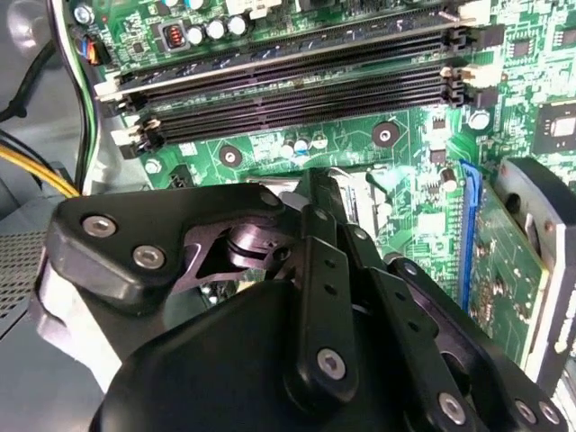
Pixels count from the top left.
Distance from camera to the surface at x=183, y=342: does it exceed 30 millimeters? Yes.
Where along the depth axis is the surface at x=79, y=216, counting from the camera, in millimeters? 71 millimeters.
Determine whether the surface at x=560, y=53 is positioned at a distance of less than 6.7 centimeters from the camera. No.
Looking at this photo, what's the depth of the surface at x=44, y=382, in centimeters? 13.2 centimeters.
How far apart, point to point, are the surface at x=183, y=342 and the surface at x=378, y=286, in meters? 0.054 meters.
